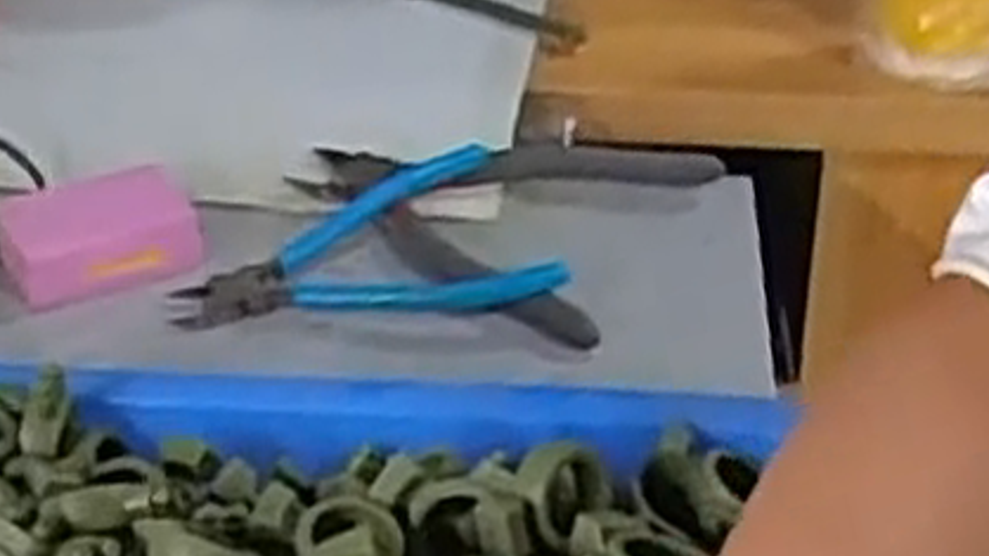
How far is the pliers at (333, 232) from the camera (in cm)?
68.9
